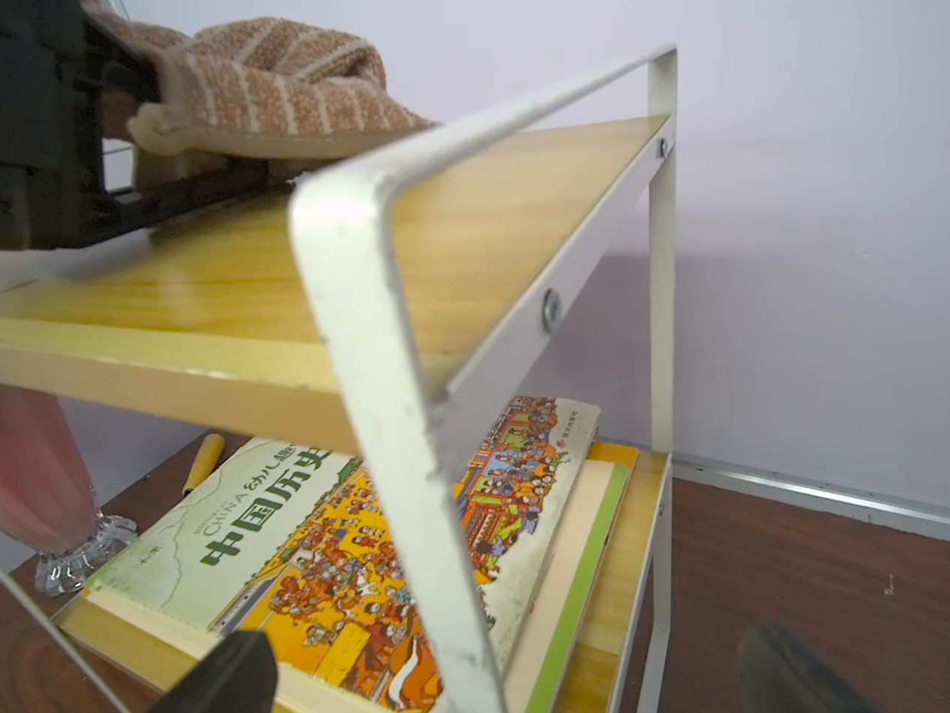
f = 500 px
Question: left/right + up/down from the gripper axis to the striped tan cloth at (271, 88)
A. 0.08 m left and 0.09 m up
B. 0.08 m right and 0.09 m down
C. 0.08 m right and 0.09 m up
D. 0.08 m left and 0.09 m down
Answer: A

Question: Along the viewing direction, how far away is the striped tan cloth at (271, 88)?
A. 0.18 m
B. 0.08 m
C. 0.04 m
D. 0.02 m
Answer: A

